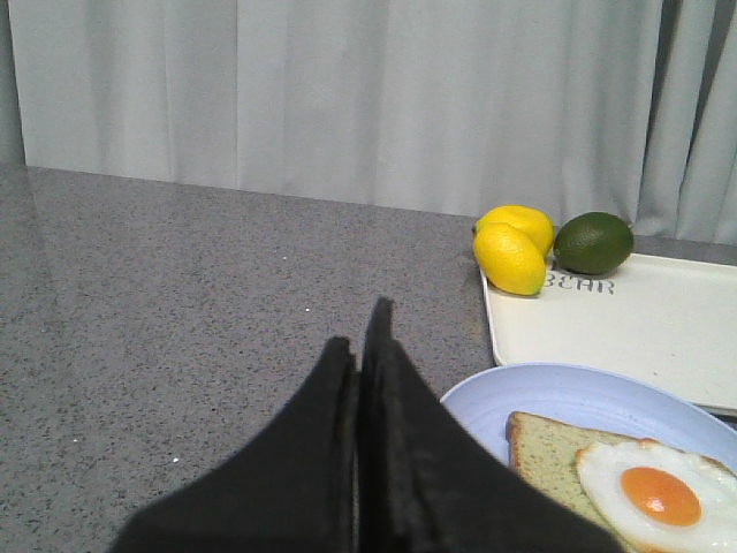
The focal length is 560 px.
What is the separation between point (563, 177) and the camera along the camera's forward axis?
2.400ft

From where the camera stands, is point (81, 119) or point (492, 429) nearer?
point (492, 429)

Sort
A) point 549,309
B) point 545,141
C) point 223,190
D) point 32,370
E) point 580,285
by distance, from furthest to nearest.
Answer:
point 223,190 → point 545,141 → point 580,285 → point 549,309 → point 32,370

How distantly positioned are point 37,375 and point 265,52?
437 millimetres

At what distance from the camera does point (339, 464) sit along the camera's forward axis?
0.243ft

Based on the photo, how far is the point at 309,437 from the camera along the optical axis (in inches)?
2.94

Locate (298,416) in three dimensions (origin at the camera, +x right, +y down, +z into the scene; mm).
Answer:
(-10, 24, 81)

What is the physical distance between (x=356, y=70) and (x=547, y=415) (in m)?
0.460

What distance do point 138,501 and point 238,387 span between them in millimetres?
106

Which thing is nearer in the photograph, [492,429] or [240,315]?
[492,429]

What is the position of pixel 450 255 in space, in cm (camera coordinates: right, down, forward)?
(9.2, 0.5, 64.0)

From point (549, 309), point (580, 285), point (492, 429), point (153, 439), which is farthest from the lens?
point (580, 285)

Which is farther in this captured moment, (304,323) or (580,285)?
(580,285)

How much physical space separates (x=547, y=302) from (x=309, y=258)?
0.812 feet

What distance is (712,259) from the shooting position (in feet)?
2.295

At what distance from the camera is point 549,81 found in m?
0.676

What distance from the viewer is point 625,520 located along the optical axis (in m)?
0.295

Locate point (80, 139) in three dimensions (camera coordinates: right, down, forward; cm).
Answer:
(-38.0, -14.6, 74.7)

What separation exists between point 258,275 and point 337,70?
280 mm

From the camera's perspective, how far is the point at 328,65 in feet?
2.230

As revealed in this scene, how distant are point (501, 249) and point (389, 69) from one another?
28.0 cm

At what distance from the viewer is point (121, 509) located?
12.25 inches

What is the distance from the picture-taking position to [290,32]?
66.5 cm
